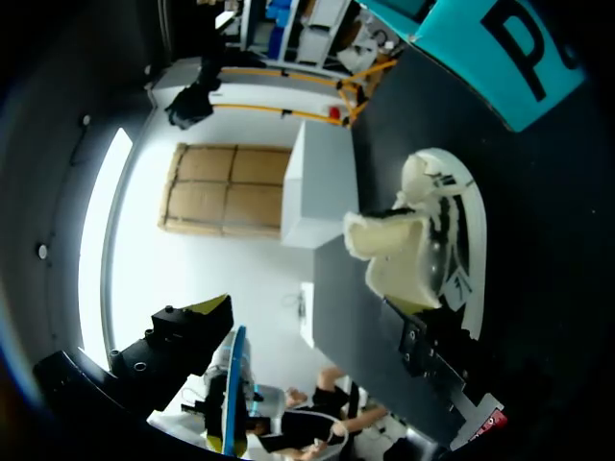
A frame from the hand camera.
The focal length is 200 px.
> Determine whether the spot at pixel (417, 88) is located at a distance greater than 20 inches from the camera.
no
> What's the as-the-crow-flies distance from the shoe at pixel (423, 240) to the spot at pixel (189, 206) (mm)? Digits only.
1677
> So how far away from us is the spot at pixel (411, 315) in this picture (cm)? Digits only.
7.7
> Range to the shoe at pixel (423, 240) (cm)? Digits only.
14.6
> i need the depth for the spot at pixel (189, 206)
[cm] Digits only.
143.8
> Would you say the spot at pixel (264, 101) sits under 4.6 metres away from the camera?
yes
